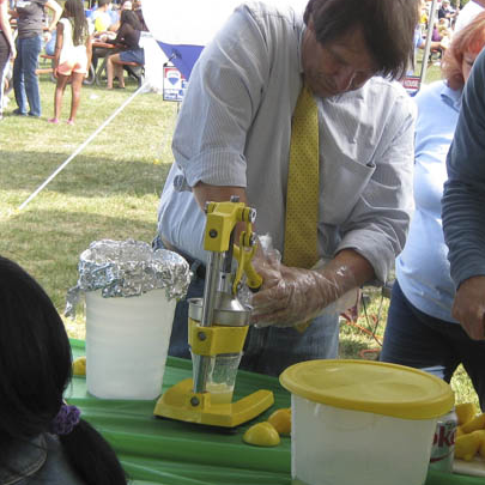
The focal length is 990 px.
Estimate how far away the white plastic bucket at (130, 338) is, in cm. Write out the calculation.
Edge pixels: (130, 296), (130, 401)
True size ≈ 20.8 cm
Apparent size = 401 − 296 = 105 px
Distance from the camera = focal length × true size / apparent size = 990 × 20.8 / 105 = 196.1 cm
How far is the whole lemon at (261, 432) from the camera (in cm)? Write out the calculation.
Edge pixels: (242, 436), (280, 436)
True size ≈ 6.9 cm
Apparent size = 280 − 242 = 38 px
Distance from the camera = focal length × true size / apparent size = 990 × 6.9 / 38 = 179.8 cm
